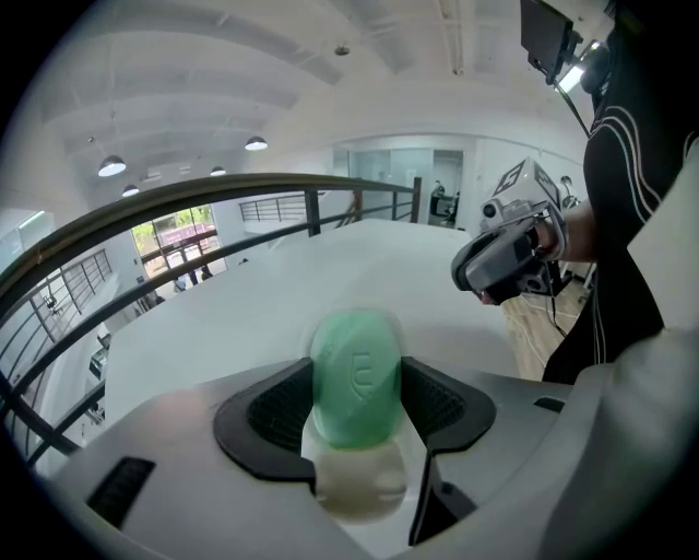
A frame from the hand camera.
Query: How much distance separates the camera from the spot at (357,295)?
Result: Depth: 0.286 m.
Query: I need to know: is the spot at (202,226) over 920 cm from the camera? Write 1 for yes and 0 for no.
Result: 0
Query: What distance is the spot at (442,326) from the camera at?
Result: Its depth is about 0.212 m.
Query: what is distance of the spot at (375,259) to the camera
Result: The camera is 0.435 m from the spot at (375,259).
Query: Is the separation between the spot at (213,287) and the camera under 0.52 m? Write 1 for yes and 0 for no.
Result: 1
